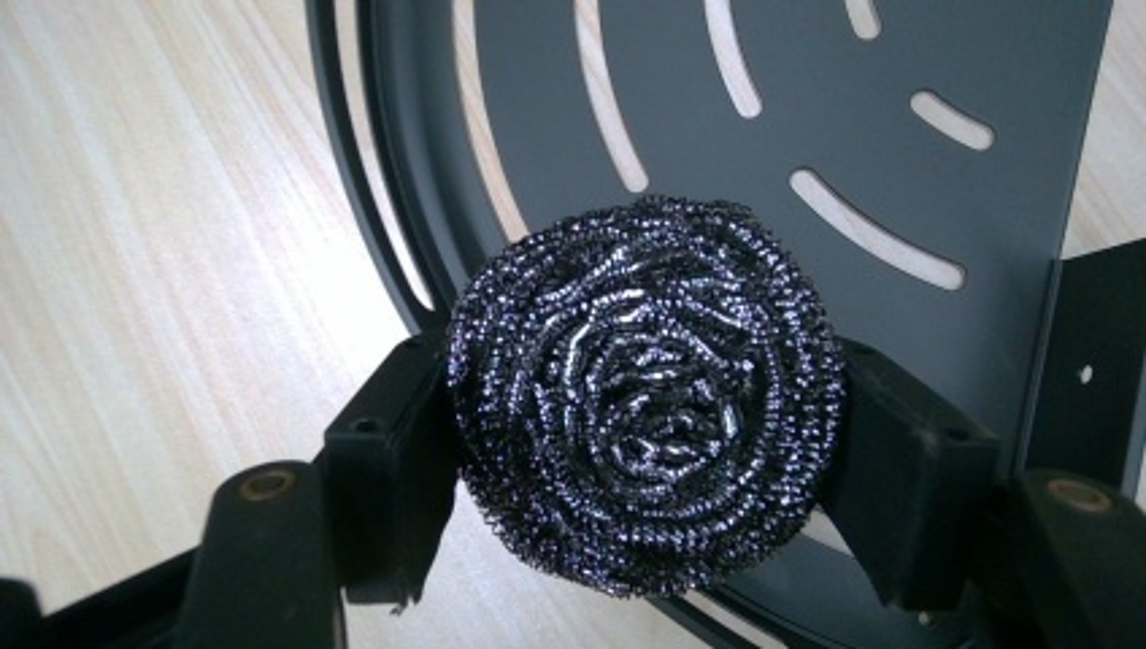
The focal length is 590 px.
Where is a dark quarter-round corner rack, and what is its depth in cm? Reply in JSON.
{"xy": [833, 141], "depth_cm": 17.3}
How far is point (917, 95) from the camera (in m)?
0.170
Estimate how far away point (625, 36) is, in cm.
18.3
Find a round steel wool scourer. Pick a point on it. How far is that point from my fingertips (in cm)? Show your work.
Where the fingertips would meet: at (618, 358), depth ≈ 11.2 cm
Round steel wool scourer: at (647, 371), depth ≈ 6.5 cm
Forward = object depth - fingertip depth = 6.5 - 11.2 = -4.7 cm
Right of the fingertips ≈ 0.0 cm
Down from the fingertips ≈ -0.1 cm
Total distance = √(forward² + right² + down²) = √((-4.7)² + 0.0² + (-0.1)²) = 4.7 cm
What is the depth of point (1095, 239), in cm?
16.3
